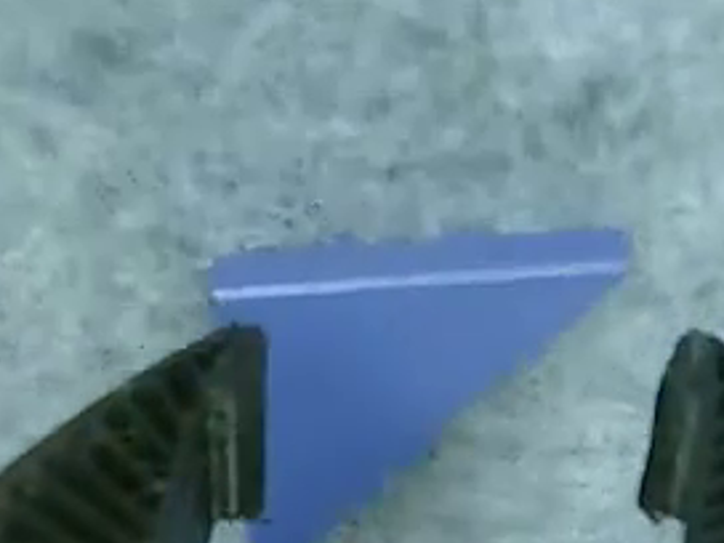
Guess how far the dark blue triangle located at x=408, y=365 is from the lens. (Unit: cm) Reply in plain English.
14.1 cm or so.
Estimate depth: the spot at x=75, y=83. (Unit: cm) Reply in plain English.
It's 13.2 cm away.
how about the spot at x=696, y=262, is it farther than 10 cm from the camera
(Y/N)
Y.
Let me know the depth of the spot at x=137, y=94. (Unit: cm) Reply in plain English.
It's 13.3 cm away.
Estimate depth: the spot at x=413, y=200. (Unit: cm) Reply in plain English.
I'd estimate 14.0 cm.
